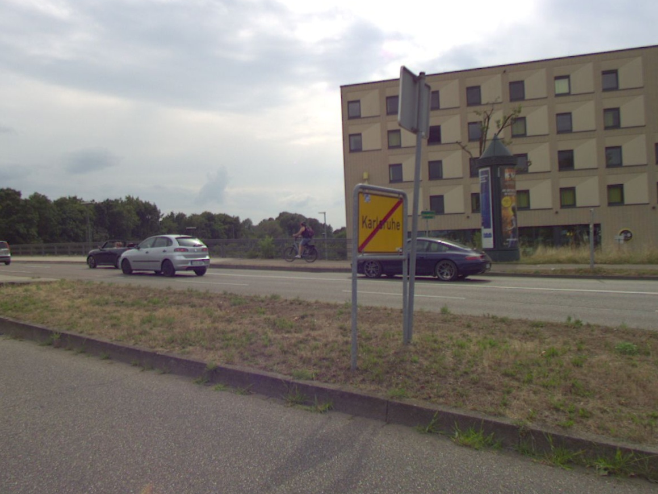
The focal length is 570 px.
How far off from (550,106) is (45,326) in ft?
144

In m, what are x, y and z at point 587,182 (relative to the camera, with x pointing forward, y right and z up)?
(44.92, 18.93, 4.67)

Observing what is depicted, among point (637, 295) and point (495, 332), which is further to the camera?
point (637, 295)

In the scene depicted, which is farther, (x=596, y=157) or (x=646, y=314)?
(x=596, y=157)

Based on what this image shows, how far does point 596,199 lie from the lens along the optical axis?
44.8 meters

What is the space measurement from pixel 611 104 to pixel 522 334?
143 ft

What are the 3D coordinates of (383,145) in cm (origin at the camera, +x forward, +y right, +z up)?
(4775, 439, 815)

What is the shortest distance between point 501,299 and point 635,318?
10.5ft

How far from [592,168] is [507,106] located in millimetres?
7565

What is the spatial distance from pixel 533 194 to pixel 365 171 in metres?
12.9

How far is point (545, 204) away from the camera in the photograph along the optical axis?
45484 millimetres

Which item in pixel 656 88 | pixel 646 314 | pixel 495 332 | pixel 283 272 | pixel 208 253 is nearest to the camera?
pixel 495 332

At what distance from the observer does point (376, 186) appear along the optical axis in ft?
157

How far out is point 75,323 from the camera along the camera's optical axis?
331 inches

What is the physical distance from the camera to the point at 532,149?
4559 centimetres

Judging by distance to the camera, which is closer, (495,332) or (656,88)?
(495,332)

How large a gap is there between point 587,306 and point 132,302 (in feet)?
28.1

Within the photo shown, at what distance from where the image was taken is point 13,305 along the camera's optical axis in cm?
1038

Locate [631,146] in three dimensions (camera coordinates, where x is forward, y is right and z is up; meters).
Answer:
(44.32, 21.68, 7.12)

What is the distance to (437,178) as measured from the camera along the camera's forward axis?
52.5 meters

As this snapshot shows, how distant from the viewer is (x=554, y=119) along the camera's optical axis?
1781 inches

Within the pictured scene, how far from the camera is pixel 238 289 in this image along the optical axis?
15.1 meters

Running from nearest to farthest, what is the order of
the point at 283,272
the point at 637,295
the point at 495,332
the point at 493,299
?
1. the point at 495,332
2. the point at 493,299
3. the point at 637,295
4. the point at 283,272
